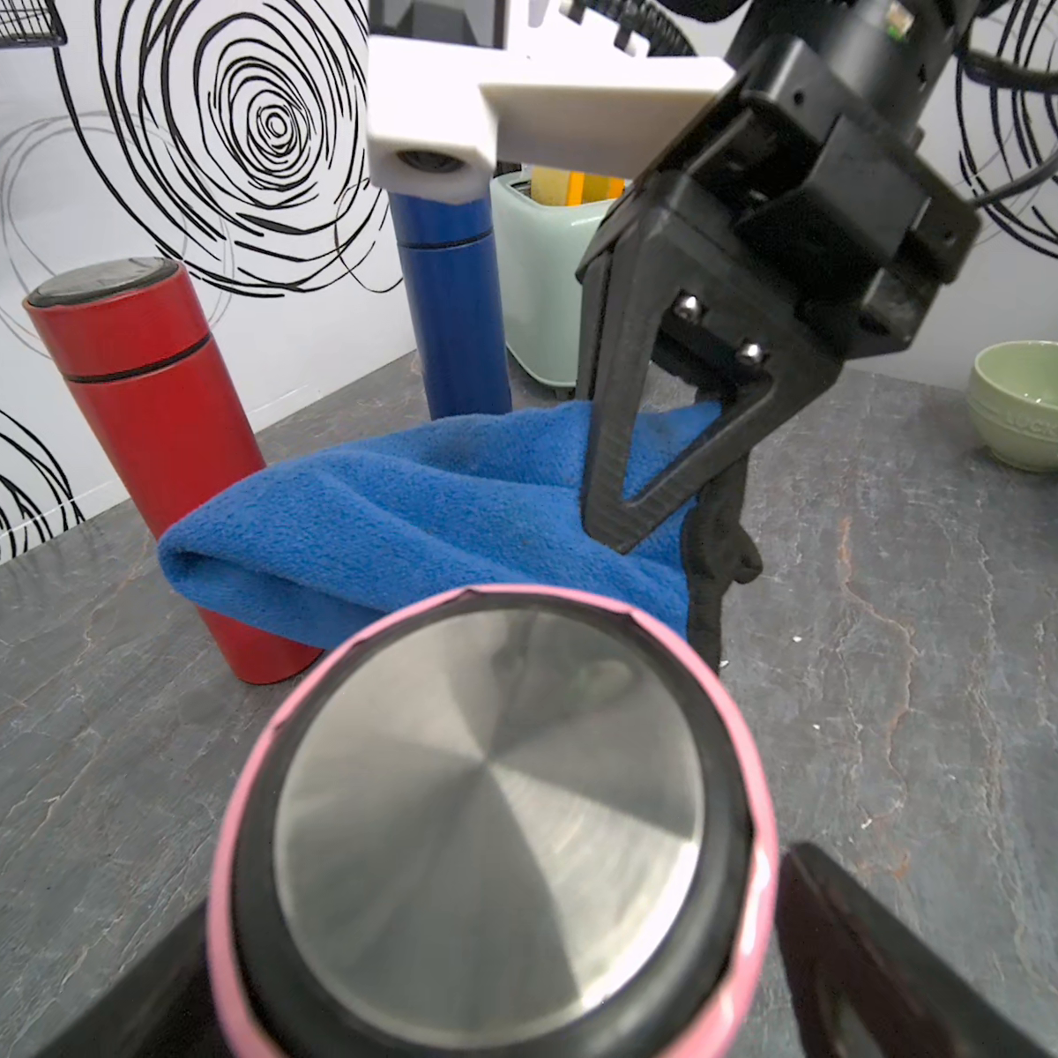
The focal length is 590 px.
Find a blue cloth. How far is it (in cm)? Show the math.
Position in the image: (363, 526)
Endpoints: (164, 534), (684, 516)
Size in pixels = √((684 - 164)² + (534 - 516)²) = 520 px
True size ≈ 14.4 cm
Distance = focal length · true size / size in pixels = 590 · 14.4 / 520 = 16.3 cm
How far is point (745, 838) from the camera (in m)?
0.07
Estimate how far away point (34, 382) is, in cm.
50.4
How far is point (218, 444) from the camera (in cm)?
28.9
